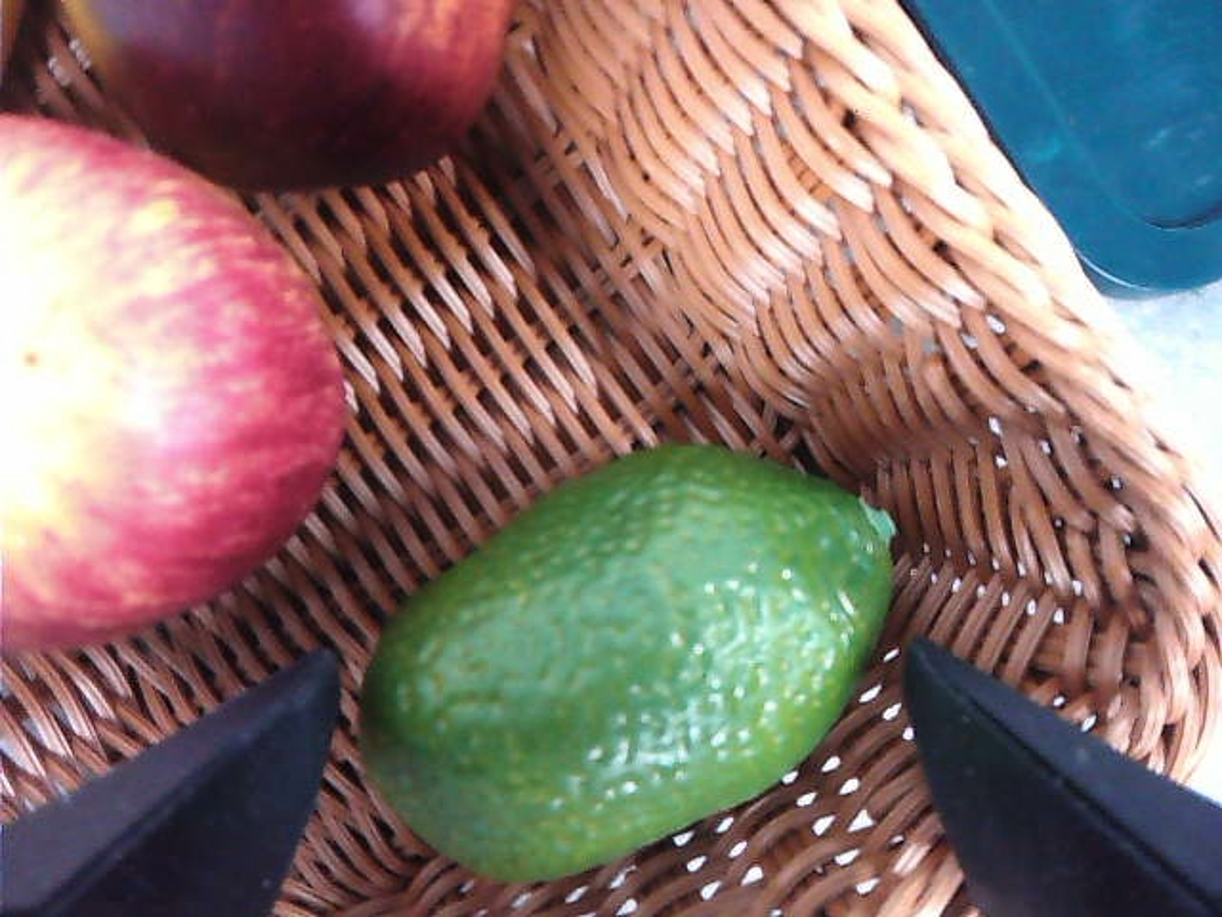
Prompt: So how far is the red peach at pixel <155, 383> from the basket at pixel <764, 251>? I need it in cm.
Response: ~8.9 centimetres

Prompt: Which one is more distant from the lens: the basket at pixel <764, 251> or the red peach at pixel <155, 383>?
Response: The basket

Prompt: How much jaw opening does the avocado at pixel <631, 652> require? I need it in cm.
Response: ~5.2 centimetres

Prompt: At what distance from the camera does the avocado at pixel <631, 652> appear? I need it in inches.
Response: ~4.5 inches

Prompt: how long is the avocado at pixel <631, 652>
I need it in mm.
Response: ~87 millimetres

